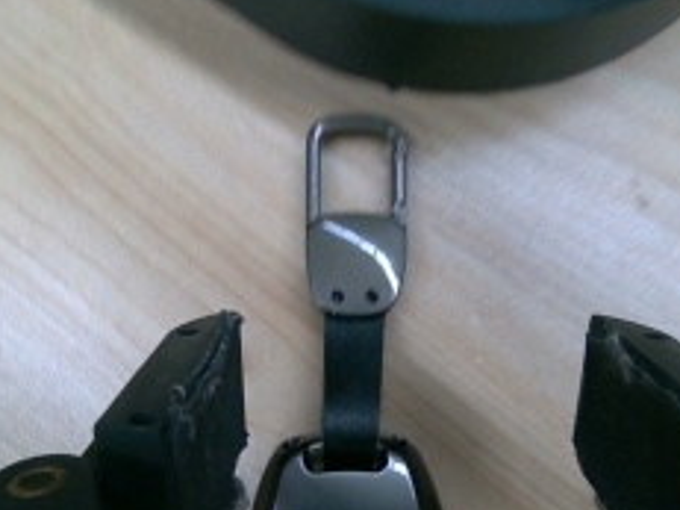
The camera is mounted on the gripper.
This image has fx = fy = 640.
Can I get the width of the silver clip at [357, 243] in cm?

2

